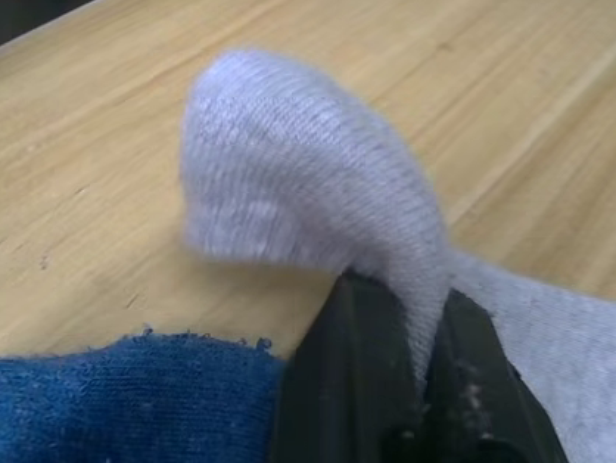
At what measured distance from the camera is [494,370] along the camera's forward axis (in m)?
0.069

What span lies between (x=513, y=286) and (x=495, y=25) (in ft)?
0.335

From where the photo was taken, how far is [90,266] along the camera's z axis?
0.133 meters

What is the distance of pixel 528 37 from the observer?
17.5cm

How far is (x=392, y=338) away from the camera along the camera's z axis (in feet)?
0.234

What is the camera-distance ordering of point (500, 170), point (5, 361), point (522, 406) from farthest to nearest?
point (500, 170), point (5, 361), point (522, 406)

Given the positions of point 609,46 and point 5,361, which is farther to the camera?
point 609,46

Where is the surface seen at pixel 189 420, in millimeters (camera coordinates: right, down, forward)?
(-17, 28, 84)

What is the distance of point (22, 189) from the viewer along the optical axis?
147 mm

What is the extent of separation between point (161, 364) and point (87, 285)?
49 millimetres

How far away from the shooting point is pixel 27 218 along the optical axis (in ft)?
0.465

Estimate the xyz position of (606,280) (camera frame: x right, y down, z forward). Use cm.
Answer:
(6.8, 1.1, 12.7)

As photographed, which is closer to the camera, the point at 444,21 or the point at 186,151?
the point at 186,151

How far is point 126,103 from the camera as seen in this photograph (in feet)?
0.535

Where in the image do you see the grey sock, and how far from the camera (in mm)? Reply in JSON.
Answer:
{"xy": [296, 189], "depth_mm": 87}

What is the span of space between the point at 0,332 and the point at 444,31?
0.144 metres

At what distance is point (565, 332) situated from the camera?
0.103 meters

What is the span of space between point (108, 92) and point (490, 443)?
0.143m
